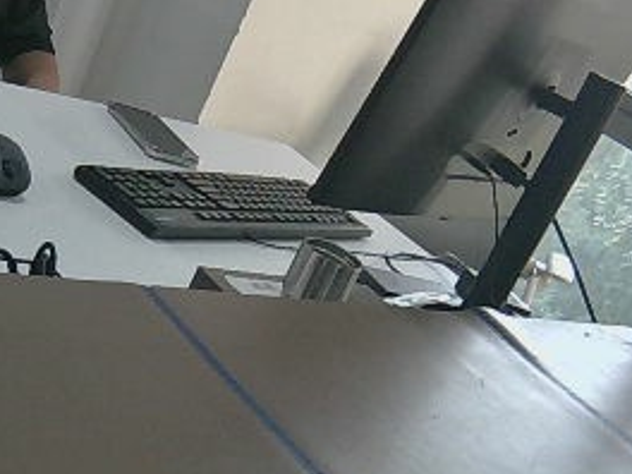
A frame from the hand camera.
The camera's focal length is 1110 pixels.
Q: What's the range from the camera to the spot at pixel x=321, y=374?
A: roughly 0.799 metres
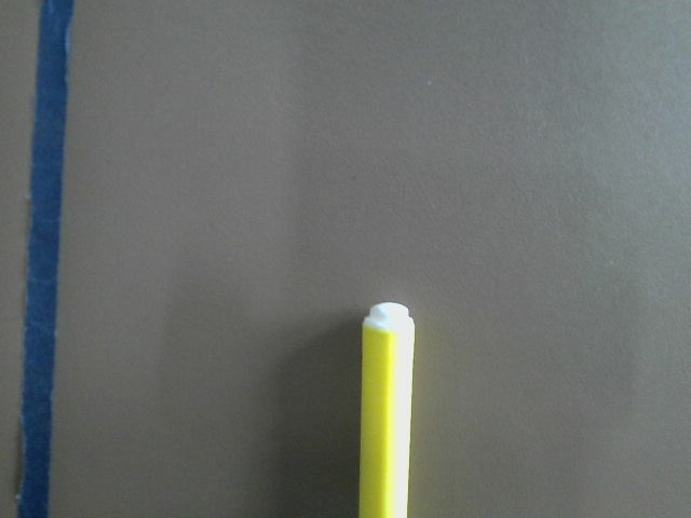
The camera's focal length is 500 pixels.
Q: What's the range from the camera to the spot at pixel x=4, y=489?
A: roughly 0.163 metres
